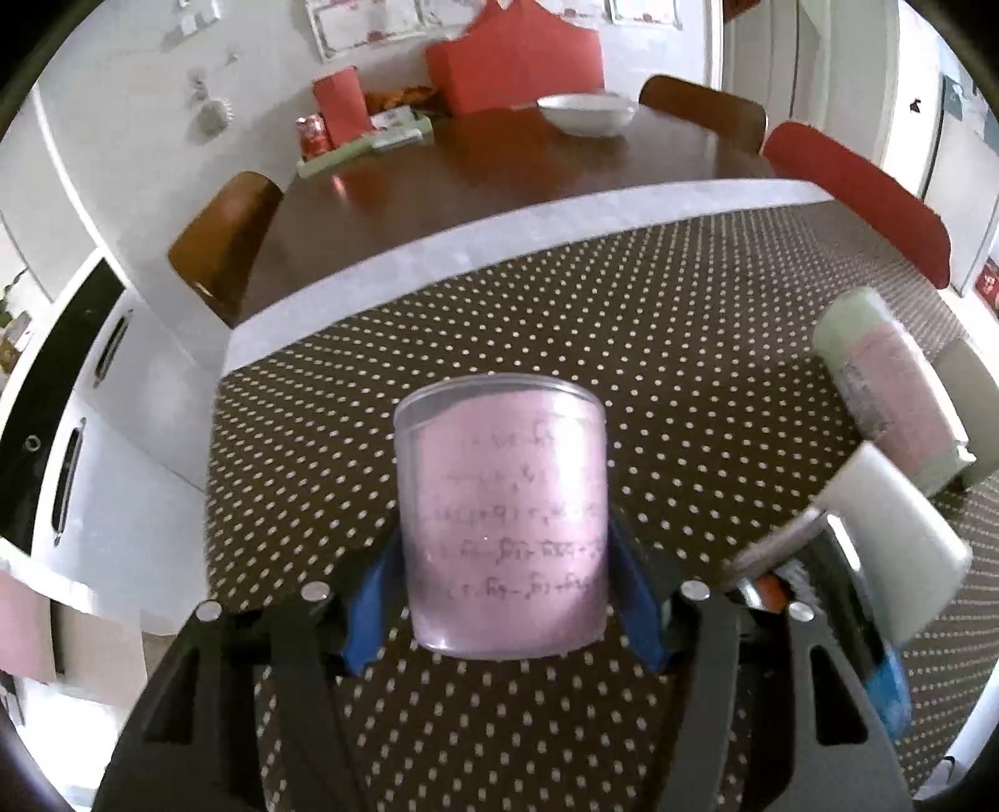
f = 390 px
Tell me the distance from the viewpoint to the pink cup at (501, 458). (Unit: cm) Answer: Estimated at 8.6 cm.
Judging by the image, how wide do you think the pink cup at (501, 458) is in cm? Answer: 5.2 cm
